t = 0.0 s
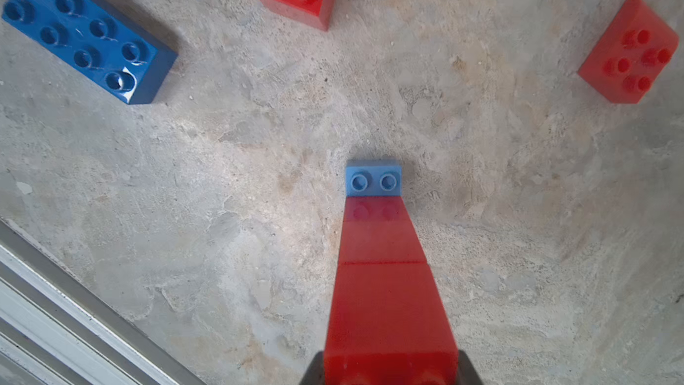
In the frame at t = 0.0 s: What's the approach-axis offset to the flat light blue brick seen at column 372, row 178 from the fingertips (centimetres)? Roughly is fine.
10 centimetres
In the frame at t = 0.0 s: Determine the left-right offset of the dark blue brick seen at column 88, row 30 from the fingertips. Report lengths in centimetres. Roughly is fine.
14 centimetres to the left
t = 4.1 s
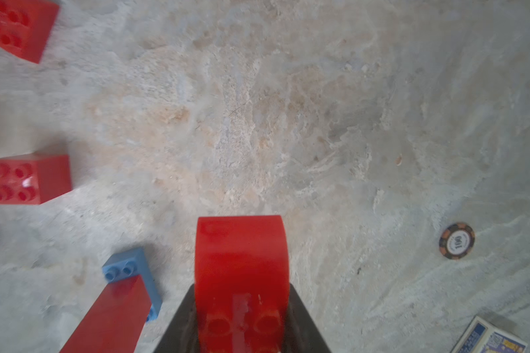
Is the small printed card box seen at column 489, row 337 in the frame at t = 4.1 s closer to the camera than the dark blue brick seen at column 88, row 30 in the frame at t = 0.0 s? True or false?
false
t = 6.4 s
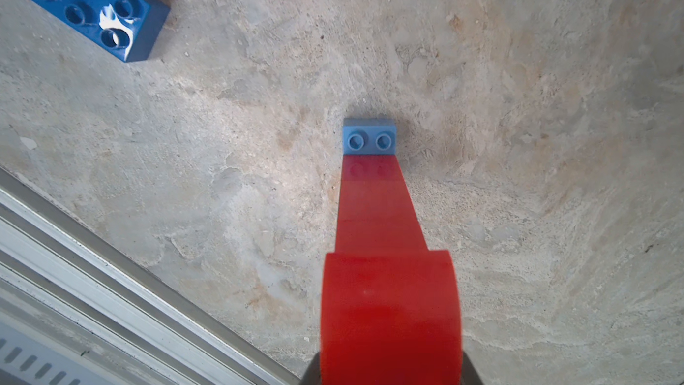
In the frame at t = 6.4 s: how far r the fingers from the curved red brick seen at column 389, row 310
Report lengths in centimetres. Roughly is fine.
3 centimetres
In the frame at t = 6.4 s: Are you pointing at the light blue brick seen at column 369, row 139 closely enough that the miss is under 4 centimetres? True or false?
true
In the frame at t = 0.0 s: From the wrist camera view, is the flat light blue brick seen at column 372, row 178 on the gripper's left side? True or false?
true
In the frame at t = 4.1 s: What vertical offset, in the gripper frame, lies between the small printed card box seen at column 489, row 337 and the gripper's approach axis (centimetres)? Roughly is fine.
19 centimetres down
